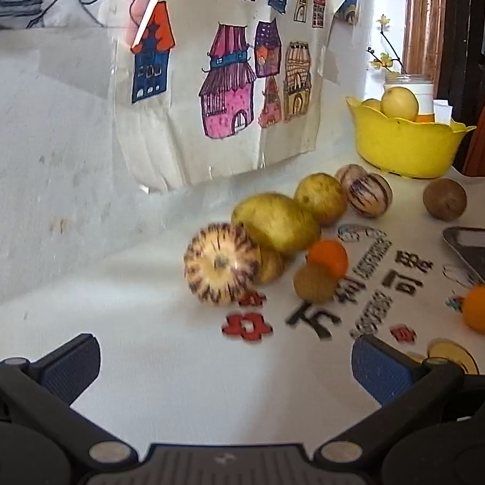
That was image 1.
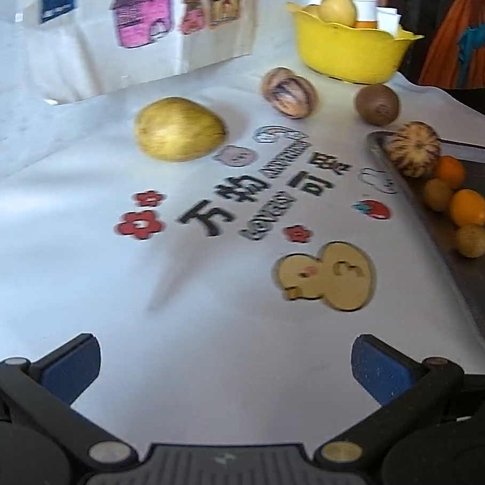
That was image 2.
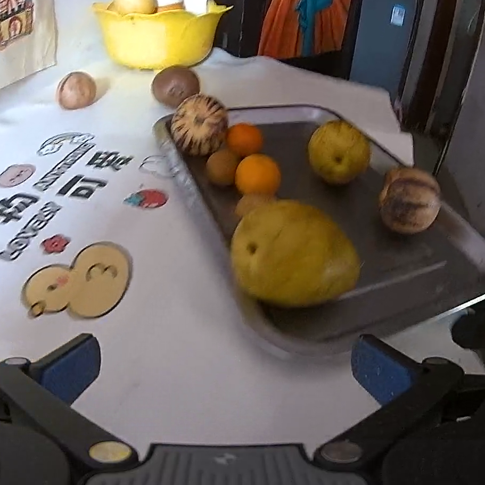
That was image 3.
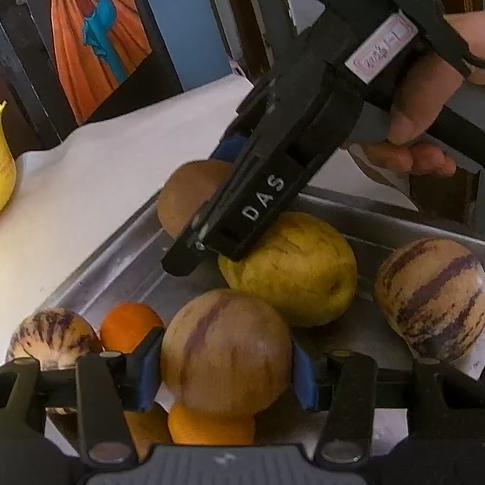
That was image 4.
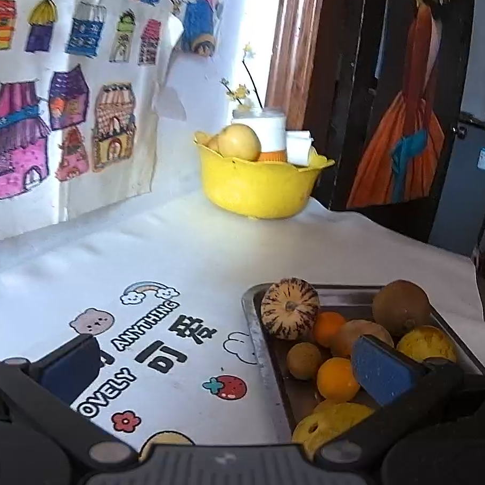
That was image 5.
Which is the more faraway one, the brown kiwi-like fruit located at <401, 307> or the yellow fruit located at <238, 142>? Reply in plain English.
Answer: The yellow fruit is further away.
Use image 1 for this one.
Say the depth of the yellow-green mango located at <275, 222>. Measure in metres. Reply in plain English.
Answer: 0.286 metres, roughly.
